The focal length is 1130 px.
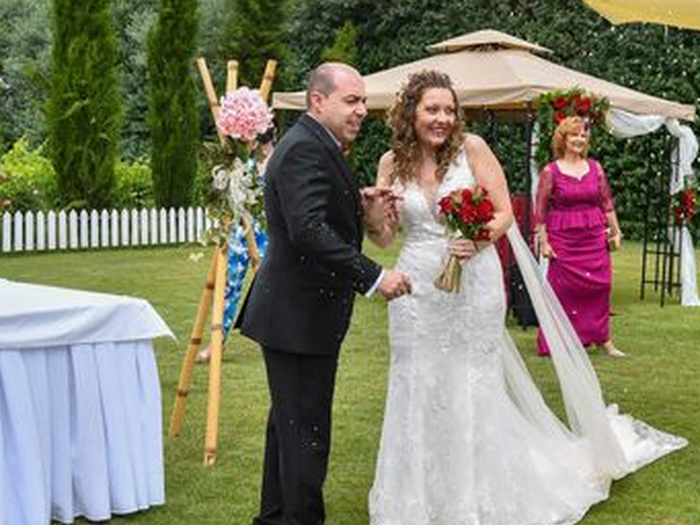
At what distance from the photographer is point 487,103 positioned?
461 inches

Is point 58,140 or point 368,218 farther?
point 58,140

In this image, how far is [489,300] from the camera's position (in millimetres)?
5141

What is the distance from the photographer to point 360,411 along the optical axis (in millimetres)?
7749

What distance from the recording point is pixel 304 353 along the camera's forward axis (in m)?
4.48

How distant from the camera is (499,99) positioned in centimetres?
1162

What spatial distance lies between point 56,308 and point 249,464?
1884mm

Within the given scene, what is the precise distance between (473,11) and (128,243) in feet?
27.1

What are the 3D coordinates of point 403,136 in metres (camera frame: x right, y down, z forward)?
(0.24, -0.57, 5.11)

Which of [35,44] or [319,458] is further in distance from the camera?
[35,44]

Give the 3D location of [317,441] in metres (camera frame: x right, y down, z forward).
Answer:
(-0.13, 0.73, 4.62)

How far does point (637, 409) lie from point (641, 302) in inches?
234

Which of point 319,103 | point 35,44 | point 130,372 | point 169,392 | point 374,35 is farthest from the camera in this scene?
point 35,44

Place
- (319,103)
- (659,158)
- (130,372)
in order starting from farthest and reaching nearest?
(659,158), (130,372), (319,103)

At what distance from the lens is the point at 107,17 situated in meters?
21.3

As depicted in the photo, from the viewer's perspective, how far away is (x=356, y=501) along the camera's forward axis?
577cm

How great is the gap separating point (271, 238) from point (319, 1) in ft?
67.8

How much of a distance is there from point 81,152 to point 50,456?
1669 centimetres

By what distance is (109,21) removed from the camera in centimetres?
2131

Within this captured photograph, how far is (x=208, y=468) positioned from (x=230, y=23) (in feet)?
63.9

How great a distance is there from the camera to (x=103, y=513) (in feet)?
17.4

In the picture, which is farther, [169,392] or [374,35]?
[374,35]

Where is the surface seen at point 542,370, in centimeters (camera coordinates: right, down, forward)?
(160, 89, 929)
